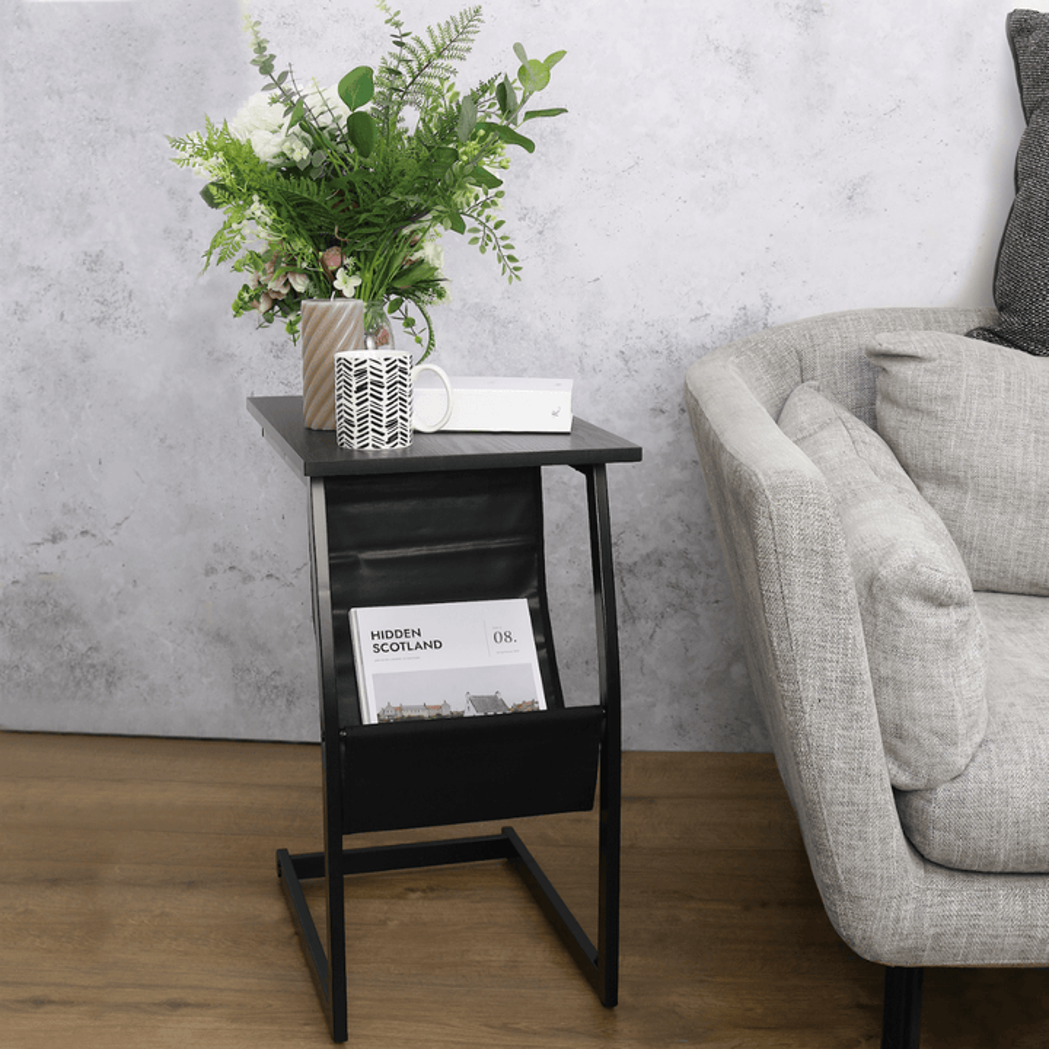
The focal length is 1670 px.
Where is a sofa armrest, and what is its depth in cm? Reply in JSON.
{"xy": [809, 603], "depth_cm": 151.9}
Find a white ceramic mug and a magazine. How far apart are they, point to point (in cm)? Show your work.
White ceramic mug: at (380, 398), depth ≈ 165.5 cm
Magazine: at (446, 660), depth ≈ 173.0 cm
Offset in the image plane ≈ 27.3 cm
Depth offset = 173.0 - 165.5 = 7.5 cm
Straight-line distance = sqrt(offset in the image plane^2 + depth offset^2) = sqrt(27.3^2 + 7.5^2) = 28.3 cm
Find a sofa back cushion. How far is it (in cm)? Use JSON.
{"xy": [902, 596], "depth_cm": 151.8}
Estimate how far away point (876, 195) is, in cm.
222.7
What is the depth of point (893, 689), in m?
1.535
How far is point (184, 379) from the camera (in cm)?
228.9
